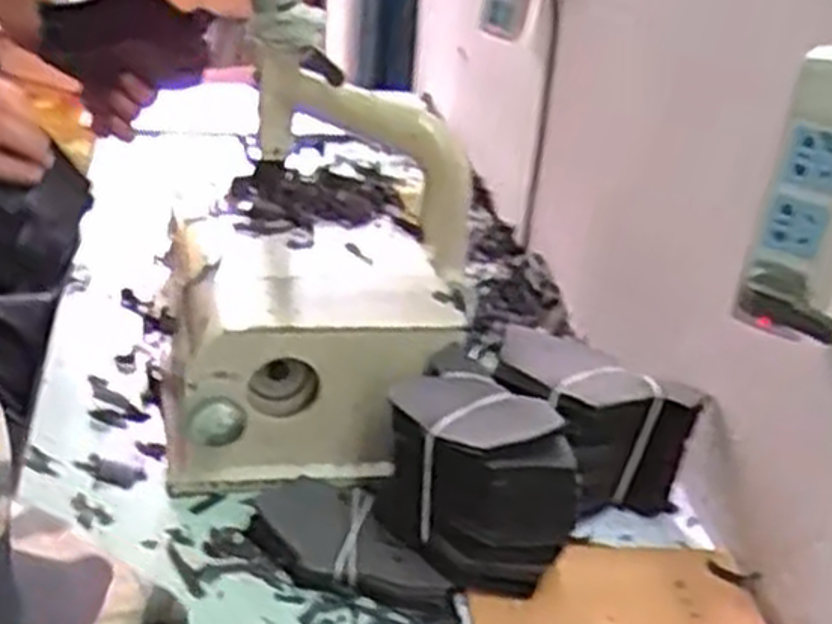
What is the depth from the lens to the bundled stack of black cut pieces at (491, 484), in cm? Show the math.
Opposite edges: (478, 374), (478, 590)
Real size parallel to the image plane ≈ 16.0 cm
Size in pixels = 590 - 374 = 216 px
Focal length ≈ 1070 px
Depth = focal length × real size / size in pixels = 1070 × 16.0 / 216 = 79.3 cm
